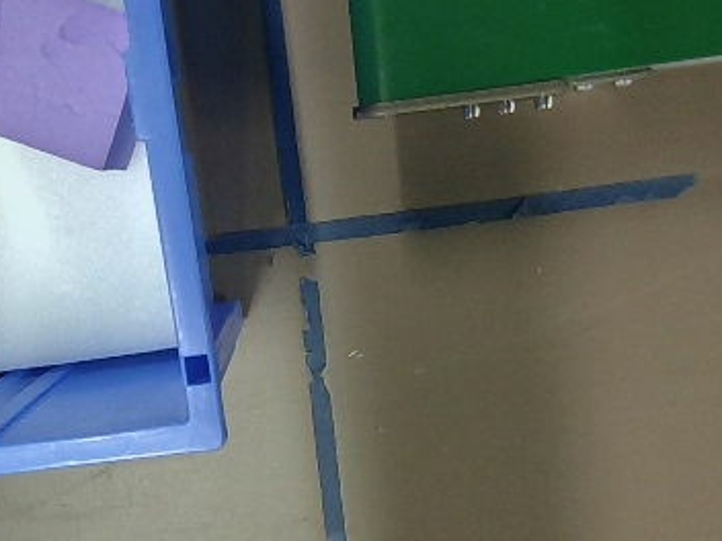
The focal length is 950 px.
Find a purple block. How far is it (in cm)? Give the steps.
Location: (50, 87)
Opposite edges: (35, 146), (84, 0)
Size in pixels = √((84 - 35)² + (146 - 0)²) = 154 px
Actual size ≈ 5.7 cm
Depth = focal length × actual size / size in pixels = 950 × 5.7 / 154 = 35.2 cm
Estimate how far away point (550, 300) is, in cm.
44.9
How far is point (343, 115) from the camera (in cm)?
44.1
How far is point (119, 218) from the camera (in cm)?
42.6
